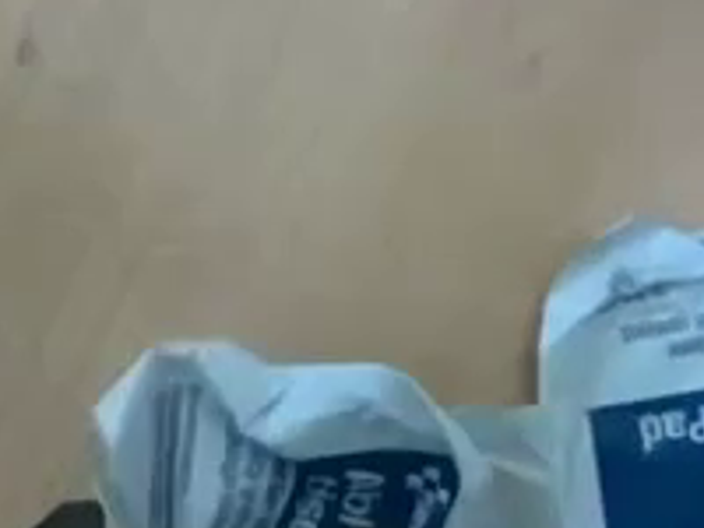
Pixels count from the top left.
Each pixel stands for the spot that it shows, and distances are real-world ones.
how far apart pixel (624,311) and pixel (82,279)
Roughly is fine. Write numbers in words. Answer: Six centimetres
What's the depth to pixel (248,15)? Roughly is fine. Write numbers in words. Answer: Twelve centimetres
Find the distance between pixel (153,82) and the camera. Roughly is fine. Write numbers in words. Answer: Twelve centimetres
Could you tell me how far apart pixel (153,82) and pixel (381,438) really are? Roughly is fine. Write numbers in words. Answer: Four centimetres
